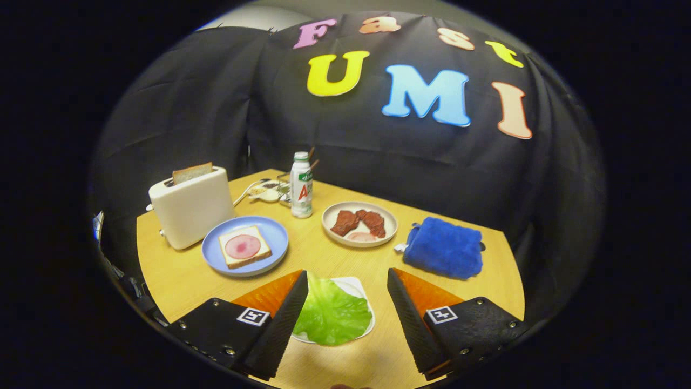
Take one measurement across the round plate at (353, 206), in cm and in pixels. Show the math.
Real size ≈ 20.8 cm
Opposite edges: (322, 224), (397, 224)
Size in pixels = 397 − 322 = 75 px
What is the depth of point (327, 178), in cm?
82.2
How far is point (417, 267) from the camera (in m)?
0.35
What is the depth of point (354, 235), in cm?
44.1
